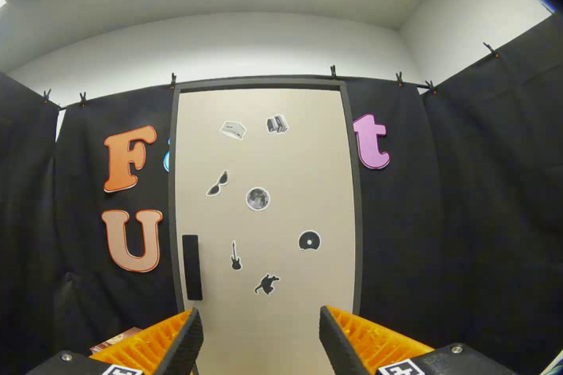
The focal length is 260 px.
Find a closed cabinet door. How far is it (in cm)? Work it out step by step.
Position in the image: (266, 241)
Opposite edges: (177, 235), (360, 232)
Span in pixels = √((360 − 177)² + (235 − 232)²) = 183 px
Real span ≈ 35.5 cm
Distance = focal length × real span ÷ span in pixels = 260 × 35.5 ÷ 183 = 50.4 cm
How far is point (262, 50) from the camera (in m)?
1.33
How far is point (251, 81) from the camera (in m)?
0.51
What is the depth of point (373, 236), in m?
0.97
